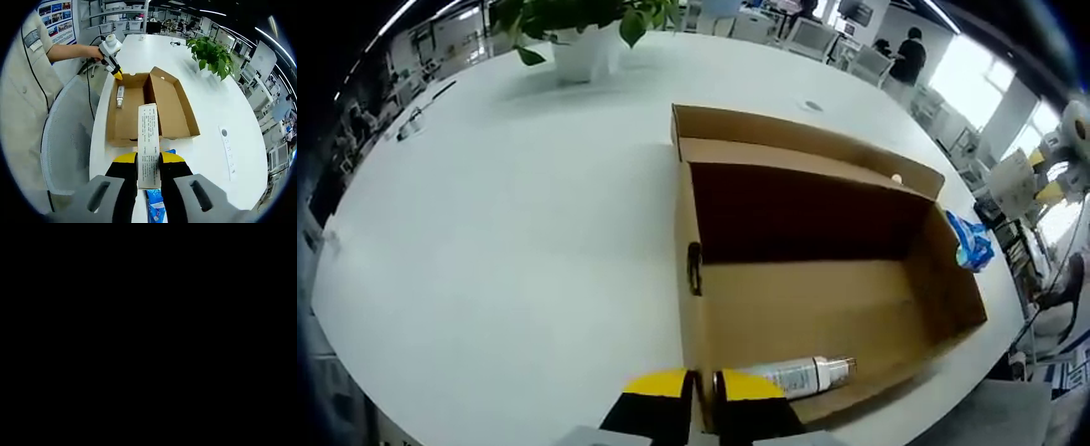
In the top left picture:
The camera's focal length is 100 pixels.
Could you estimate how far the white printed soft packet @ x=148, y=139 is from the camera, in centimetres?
11.9 centimetres

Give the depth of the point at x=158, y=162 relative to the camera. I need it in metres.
0.100 metres

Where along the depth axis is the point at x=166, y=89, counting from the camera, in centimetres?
42.1 centimetres

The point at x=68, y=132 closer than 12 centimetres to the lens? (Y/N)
N

